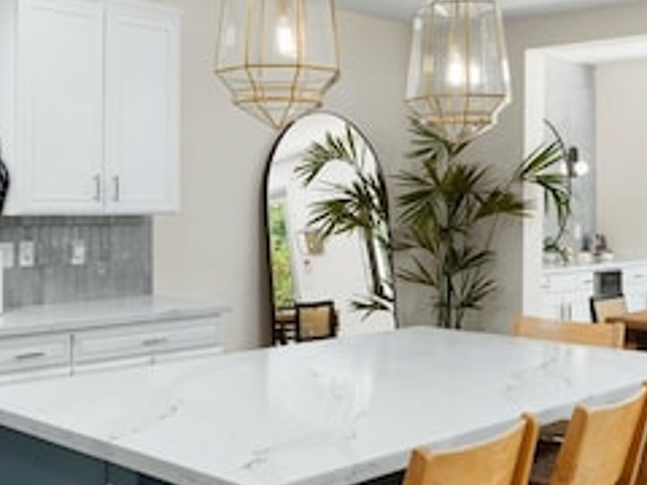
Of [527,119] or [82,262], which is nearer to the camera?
[82,262]

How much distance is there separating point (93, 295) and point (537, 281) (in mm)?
3119

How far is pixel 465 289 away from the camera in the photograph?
21.5 feet

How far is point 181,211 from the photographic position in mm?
5212

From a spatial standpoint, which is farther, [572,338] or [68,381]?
[572,338]

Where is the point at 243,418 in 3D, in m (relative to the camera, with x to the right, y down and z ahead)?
(-0.19, 0.41, 2.30)

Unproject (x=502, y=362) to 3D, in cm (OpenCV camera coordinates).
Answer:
(57, 38, 324)

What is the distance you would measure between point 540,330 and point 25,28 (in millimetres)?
2556

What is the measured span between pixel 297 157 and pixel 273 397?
3373 mm

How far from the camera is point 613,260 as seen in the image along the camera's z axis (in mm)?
8306

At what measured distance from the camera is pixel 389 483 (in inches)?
107

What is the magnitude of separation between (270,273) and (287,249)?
181mm

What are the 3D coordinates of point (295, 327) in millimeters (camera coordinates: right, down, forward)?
(-175, 484, 5630)

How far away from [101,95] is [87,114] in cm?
12

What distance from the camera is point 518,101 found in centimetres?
642

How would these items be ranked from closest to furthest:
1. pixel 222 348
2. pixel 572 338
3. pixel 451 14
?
1. pixel 451 14
2. pixel 572 338
3. pixel 222 348

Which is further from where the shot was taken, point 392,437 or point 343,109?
point 343,109

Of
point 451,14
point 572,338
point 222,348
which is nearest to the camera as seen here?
point 451,14

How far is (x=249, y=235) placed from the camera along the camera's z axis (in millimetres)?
5602

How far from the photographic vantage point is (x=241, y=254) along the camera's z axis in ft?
18.3

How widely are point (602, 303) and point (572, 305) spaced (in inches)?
53.0

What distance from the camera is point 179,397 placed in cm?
251

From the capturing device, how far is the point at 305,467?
1.91m
